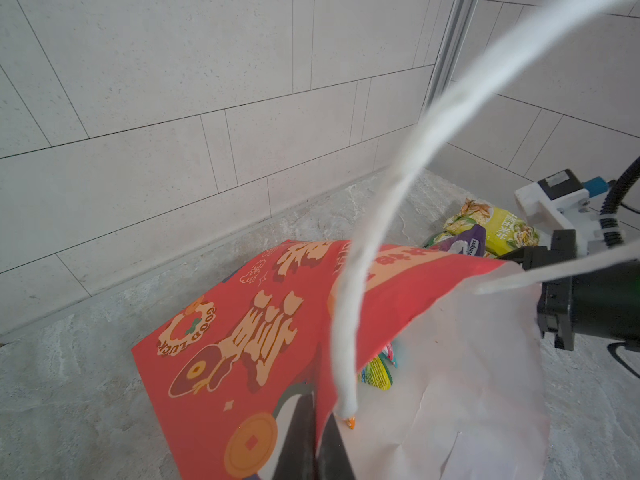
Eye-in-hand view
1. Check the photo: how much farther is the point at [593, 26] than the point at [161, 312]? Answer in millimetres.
115
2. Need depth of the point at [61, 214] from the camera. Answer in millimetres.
344
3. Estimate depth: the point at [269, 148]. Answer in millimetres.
482
